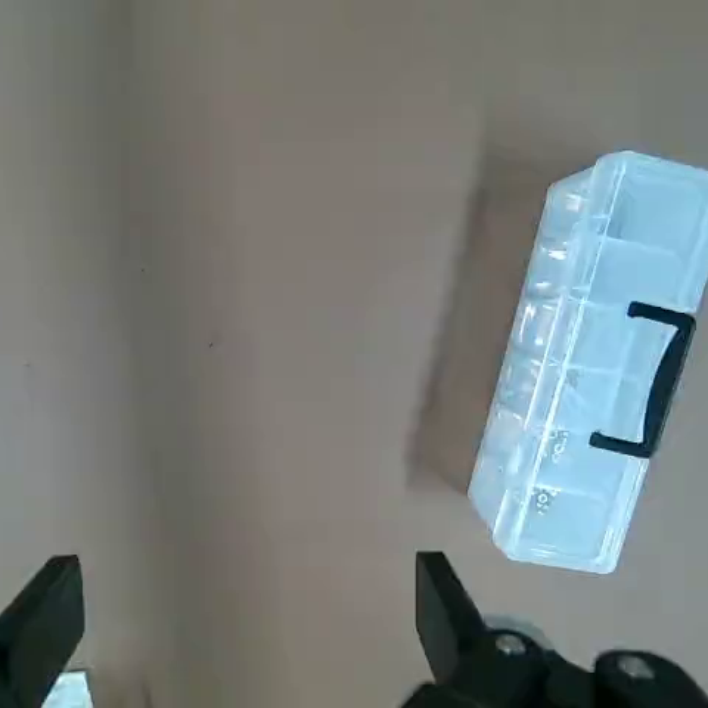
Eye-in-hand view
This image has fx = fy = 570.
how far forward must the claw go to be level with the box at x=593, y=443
approx. 33.9 cm

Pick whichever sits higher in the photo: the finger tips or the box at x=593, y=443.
the box at x=593, y=443

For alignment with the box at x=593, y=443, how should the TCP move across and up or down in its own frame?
27.8 cm right, then 6.1 cm down

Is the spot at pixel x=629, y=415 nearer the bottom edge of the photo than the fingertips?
no

